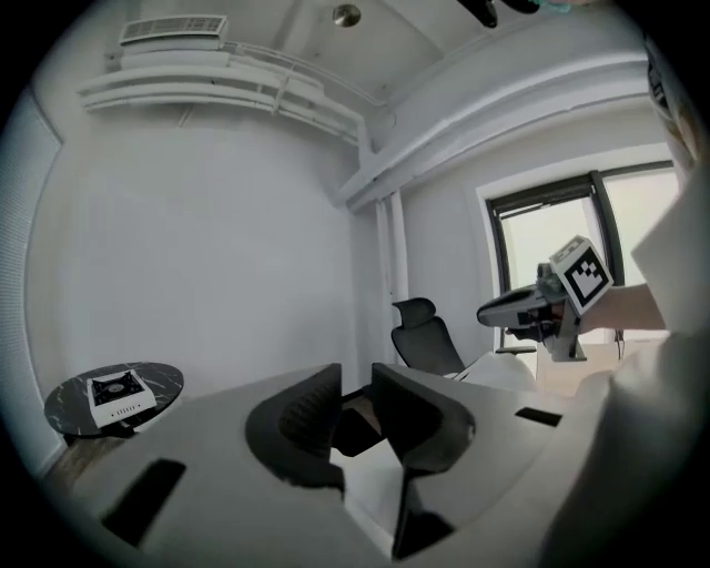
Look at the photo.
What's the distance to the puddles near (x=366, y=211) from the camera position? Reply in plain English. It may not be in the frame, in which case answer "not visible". not visible
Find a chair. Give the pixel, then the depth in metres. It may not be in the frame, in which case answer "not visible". (x=426, y=340), 0.93 m
